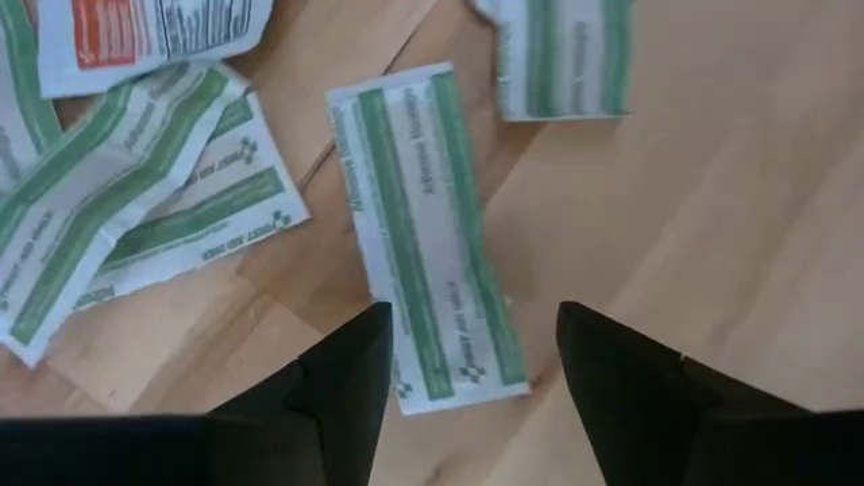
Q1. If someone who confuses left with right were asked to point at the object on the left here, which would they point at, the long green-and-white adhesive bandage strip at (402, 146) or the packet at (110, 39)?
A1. The long green-and-white adhesive bandage strip.

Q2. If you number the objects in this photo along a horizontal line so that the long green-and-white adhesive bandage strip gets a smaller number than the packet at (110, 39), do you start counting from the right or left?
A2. Right.

